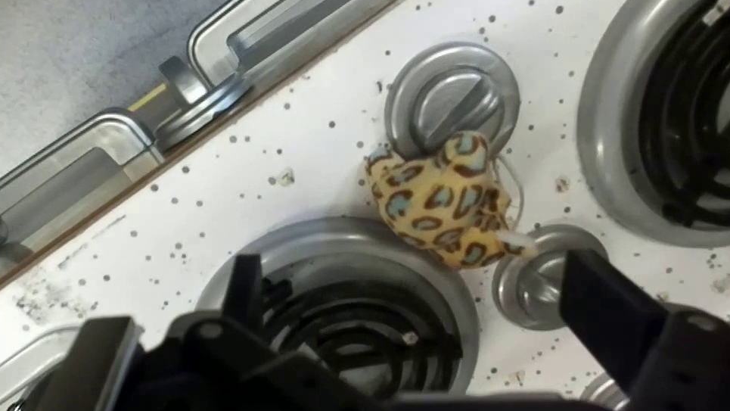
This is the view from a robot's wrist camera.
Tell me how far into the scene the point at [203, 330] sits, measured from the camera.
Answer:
4.5 in
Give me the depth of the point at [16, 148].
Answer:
29.3 in
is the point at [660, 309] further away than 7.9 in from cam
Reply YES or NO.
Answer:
NO
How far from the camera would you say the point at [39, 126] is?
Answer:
29.0 in
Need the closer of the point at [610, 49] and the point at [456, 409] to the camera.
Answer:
the point at [456, 409]
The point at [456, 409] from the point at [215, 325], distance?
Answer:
2.0 in
